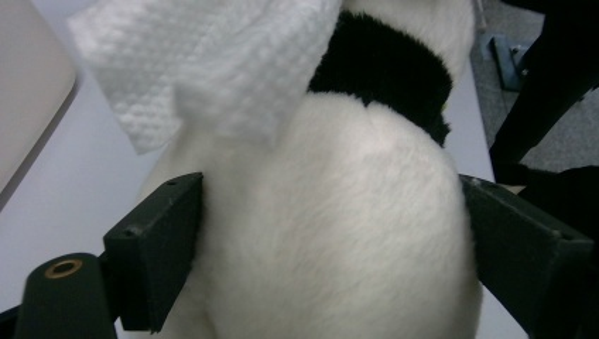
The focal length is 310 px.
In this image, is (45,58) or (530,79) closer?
(45,58)

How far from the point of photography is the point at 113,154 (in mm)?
216

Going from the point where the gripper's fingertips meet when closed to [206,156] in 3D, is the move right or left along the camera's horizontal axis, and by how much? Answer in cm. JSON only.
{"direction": "left", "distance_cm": 3.9}

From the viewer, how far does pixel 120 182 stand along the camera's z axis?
20.6cm

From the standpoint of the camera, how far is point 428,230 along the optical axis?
76 mm

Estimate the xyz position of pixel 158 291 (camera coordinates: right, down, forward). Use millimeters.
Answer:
(-30, 26, 66)

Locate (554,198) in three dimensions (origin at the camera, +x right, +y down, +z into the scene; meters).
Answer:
(0.273, 0.031, 0.326)

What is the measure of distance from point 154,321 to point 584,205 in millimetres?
384

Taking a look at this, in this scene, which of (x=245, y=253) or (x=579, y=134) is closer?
(x=245, y=253)

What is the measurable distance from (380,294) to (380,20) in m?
0.095

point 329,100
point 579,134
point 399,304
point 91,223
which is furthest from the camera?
point 579,134

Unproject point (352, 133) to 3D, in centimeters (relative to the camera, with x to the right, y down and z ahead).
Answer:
(1.6, -1.1, 9.5)

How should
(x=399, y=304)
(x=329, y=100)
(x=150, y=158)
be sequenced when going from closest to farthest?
(x=399, y=304) < (x=329, y=100) < (x=150, y=158)

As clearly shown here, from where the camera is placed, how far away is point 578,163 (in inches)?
39.90

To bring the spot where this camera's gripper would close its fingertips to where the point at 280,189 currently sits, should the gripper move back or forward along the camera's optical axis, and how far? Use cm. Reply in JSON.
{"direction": "back", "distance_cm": 2.2}

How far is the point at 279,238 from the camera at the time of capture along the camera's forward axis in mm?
76

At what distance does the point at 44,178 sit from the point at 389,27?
0.233 m

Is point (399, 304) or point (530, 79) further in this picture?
point (530, 79)

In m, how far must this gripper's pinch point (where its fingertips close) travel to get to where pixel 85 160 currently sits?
0.189

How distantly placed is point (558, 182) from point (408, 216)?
391mm

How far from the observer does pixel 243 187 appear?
9.2 centimetres

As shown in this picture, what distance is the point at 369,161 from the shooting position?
0.080m

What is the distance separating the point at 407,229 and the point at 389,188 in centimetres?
1.1

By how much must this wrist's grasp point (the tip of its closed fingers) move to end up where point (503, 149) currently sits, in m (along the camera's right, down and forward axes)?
(0.313, -0.040, 0.369)

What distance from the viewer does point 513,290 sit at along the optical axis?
0.226ft

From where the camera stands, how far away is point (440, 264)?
0.074 m
